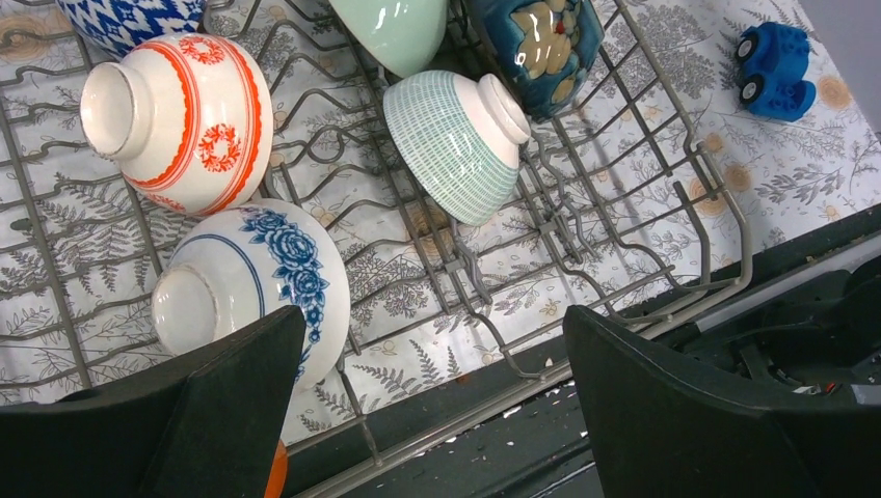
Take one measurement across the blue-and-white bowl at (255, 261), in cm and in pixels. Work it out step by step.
Real size ≈ 9.7 cm
Edges: (170, 259), (349, 315)
Size in pixels = √((349 − 170)² + (315 − 259)²) = 188 px
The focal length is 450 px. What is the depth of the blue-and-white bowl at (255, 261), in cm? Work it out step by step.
Depth = focal length × real size ÷ size in pixels = 450 × 9.7 ÷ 188 = 23.2 cm
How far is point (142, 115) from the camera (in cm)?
22.5
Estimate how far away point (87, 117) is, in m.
0.24
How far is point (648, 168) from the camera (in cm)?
39.8
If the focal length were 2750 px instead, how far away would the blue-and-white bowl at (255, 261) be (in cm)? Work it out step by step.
Depth = focal length × real size ÷ size in pixels = 2750 × 9.7 ÷ 188 = 141.9 cm
